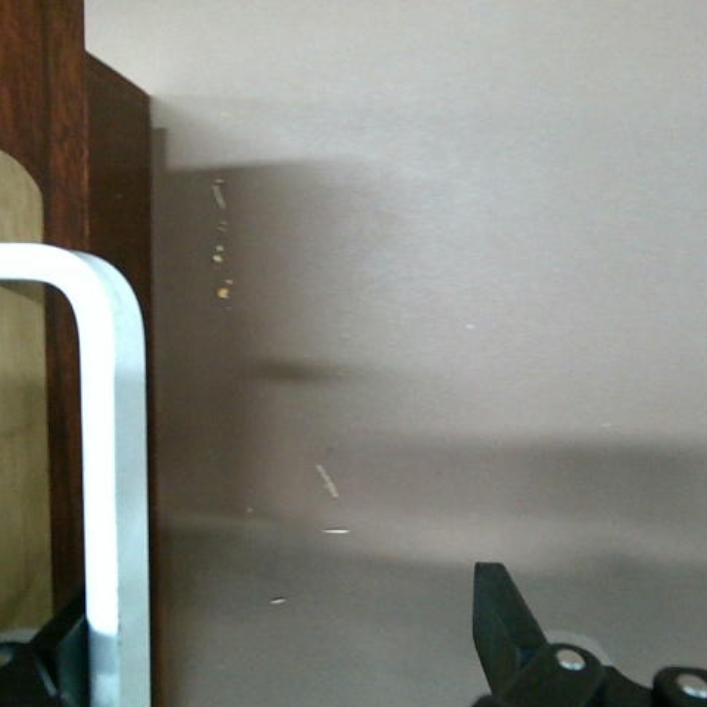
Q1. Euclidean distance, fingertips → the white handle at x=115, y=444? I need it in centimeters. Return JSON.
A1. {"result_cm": 7.6}

